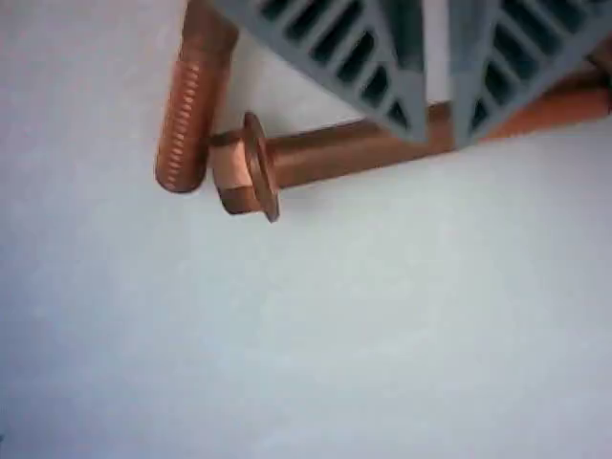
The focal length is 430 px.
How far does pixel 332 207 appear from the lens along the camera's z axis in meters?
0.17

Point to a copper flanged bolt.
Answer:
[325, 155]

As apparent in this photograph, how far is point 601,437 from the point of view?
0.16m

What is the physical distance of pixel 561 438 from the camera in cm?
15.7
